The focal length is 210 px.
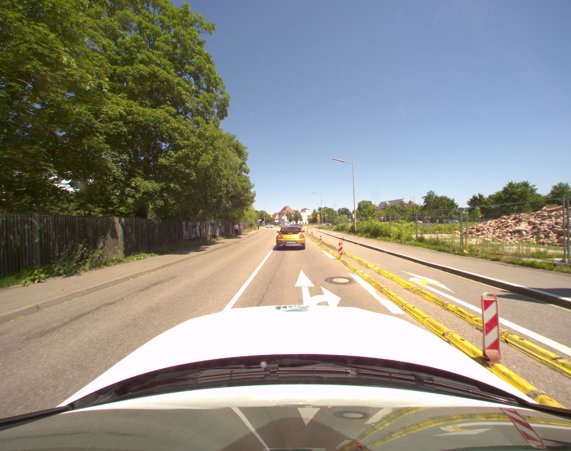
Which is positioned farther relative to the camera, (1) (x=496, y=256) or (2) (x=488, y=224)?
(2) (x=488, y=224)

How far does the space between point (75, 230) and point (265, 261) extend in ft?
23.2

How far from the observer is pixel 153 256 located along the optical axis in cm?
1079

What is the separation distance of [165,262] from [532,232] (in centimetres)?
1929

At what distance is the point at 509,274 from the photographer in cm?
576

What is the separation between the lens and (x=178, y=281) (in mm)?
6341

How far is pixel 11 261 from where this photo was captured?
603 centimetres

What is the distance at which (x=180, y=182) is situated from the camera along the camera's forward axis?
42.0ft

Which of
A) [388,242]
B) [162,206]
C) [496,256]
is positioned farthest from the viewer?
[388,242]

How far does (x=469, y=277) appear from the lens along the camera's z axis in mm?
6030

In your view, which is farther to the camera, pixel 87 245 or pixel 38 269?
pixel 87 245

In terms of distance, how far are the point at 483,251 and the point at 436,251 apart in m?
1.82

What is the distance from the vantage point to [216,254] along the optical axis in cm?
1239

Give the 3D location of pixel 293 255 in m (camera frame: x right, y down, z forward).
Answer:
(0.20, 1.57, 10.76)

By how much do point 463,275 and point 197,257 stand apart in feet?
36.7

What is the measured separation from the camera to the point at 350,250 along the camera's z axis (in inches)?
505

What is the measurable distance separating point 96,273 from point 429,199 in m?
77.0

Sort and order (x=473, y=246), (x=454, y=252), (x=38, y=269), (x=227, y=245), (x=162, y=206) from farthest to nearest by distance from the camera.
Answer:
(x=227, y=245) > (x=162, y=206) > (x=454, y=252) > (x=473, y=246) > (x=38, y=269)

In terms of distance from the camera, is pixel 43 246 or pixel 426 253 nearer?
pixel 43 246

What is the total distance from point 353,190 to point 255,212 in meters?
18.0

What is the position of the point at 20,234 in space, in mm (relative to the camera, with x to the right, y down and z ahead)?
(-7845, 297, 6231)

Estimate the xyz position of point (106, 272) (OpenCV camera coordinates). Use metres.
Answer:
(-6.36, 1.65, 7.43)

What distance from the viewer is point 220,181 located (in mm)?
12245
